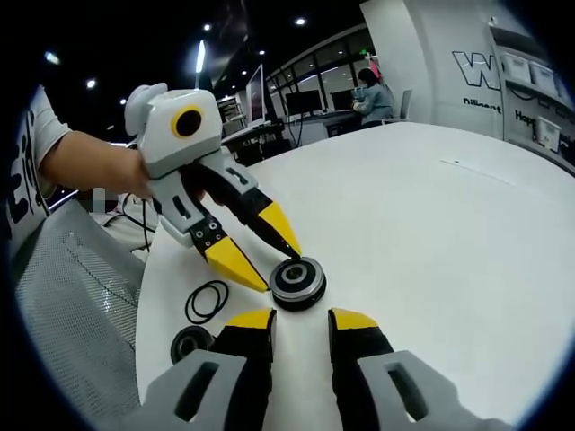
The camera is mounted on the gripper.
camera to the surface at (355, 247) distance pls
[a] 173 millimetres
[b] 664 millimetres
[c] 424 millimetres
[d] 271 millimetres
a

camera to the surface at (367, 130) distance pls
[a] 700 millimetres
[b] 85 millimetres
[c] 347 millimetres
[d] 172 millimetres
a

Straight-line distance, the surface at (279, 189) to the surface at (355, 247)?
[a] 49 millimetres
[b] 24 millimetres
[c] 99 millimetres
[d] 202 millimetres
d

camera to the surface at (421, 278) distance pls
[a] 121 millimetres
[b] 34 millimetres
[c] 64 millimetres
a

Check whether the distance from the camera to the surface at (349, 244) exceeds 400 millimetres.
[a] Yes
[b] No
b

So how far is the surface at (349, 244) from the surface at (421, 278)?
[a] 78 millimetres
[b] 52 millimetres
a

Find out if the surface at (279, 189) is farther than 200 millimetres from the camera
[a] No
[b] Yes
b

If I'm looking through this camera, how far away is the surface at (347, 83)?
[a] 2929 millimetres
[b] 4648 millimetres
a

